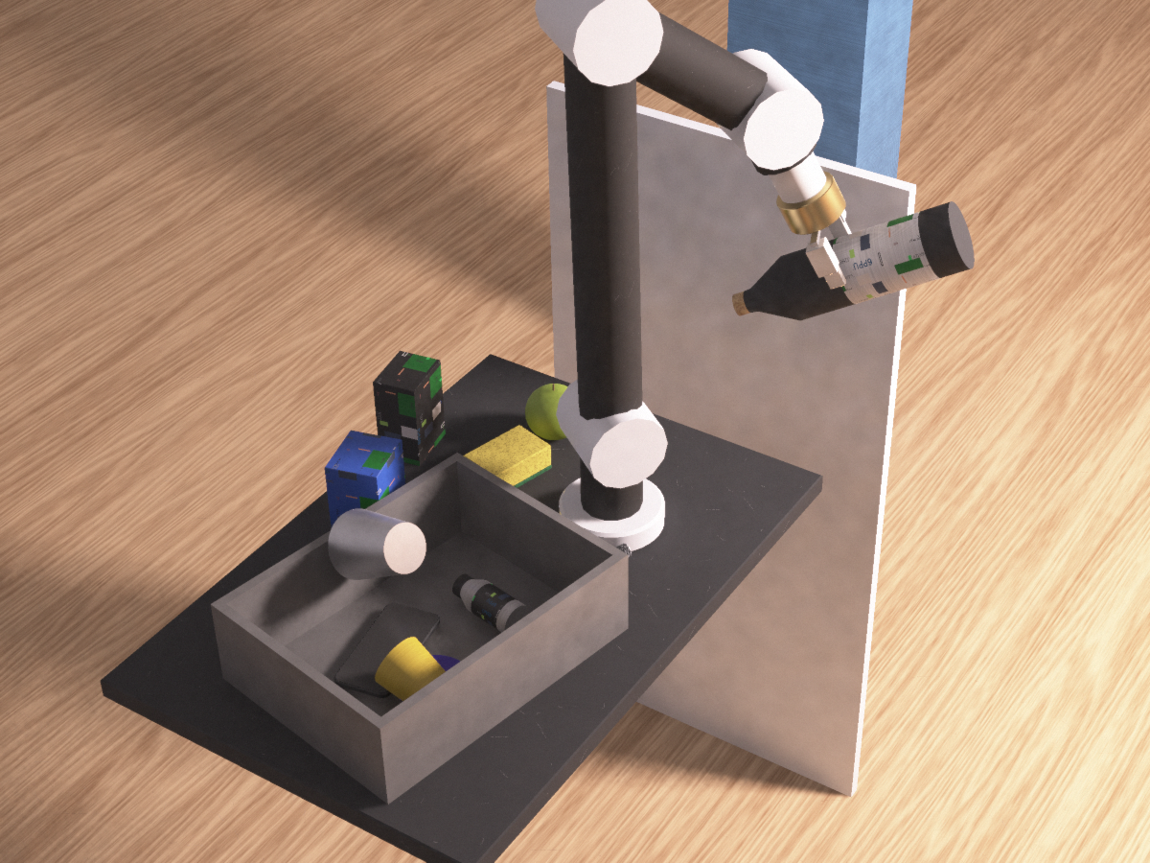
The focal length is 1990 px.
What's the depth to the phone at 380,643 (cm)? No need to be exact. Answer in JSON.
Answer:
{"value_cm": 244}
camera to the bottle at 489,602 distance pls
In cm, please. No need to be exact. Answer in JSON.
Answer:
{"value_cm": 245}
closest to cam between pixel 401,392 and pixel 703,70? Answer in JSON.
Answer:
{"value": "pixel 703,70"}
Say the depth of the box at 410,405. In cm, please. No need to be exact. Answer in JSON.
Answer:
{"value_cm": 269}
